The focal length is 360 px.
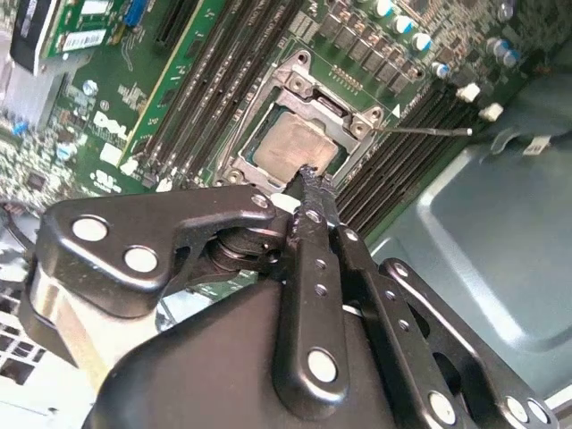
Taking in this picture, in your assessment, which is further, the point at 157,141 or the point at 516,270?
the point at 157,141

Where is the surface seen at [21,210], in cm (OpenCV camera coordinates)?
(-18.3, -0.2, 24.4)

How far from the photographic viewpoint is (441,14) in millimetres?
190

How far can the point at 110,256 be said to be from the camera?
6.5cm

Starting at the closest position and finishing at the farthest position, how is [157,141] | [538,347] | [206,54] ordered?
1. [538,347]
2. [206,54]
3. [157,141]

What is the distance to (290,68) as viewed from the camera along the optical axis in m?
0.201

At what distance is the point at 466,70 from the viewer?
19.8 cm

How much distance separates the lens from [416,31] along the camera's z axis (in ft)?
0.635

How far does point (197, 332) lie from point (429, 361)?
49 millimetres

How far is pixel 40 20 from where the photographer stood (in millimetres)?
126

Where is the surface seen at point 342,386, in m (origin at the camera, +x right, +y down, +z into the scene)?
(0.010, 0.030, 0.060)

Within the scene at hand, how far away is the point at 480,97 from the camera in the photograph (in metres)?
0.198

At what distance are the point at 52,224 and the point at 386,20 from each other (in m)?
0.191

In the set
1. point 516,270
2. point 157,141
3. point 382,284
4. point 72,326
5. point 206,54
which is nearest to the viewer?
point 72,326

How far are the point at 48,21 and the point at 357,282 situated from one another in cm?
14.0

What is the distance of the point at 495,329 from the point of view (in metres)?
0.156

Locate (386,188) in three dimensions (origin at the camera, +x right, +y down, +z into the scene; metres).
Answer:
(0.069, -0.017, 0.239)

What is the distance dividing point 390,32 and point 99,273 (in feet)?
0.636

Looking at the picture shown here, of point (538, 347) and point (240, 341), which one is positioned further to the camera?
point (538, 347)

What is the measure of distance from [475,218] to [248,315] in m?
0.174

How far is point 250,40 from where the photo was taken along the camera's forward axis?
0.632 feet

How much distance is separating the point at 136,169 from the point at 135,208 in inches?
6.49

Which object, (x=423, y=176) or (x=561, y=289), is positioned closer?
(x=561, y=289)
